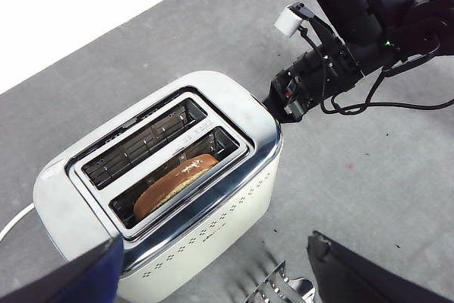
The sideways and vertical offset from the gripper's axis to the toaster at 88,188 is 13 centimeters to the left and 6 centimeters down.
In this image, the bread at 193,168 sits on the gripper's left.
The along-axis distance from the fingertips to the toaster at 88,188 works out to 20 centimeters.
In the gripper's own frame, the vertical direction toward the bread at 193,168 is down.
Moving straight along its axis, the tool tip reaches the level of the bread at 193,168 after 21 centimeters.
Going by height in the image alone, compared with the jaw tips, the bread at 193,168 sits higher.
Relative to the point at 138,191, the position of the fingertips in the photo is lower.
